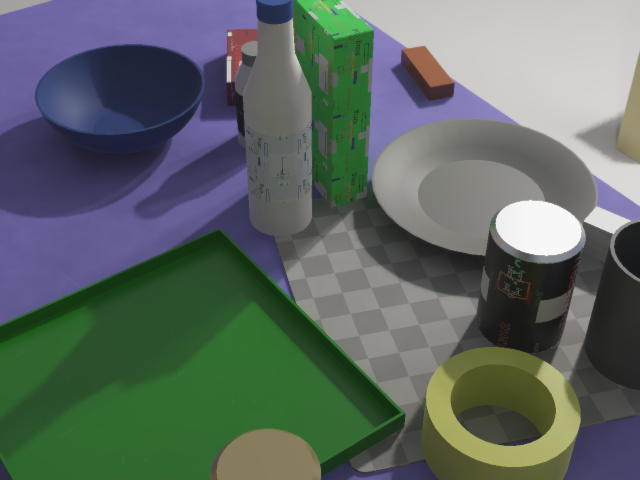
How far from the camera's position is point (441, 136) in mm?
1020

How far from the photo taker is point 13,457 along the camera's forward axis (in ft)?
2.393

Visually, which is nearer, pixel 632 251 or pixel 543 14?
pixel 632 251

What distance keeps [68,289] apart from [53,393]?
12.5 cm

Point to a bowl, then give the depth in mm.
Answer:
[121, 97], 1092 mm

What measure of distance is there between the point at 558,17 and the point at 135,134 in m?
2.458

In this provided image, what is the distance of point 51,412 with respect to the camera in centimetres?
76.1

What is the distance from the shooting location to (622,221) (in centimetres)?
88.8

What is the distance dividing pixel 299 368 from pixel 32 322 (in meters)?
0.232

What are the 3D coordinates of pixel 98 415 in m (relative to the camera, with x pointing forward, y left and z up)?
(0.759, 0.171, -0.136)

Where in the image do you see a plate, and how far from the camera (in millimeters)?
(475, 179), 986 millimeters

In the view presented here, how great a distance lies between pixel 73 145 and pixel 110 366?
328 mm

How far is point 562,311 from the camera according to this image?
78.8 centimetres

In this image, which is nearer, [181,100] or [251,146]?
[251,146]

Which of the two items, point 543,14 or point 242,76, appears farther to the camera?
point 543,14

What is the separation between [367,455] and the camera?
0.736 meters

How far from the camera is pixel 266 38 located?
806 millimetres

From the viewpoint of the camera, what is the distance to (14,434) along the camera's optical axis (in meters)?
0.745

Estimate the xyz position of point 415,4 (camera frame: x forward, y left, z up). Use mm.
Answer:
(3211, -313, 771)
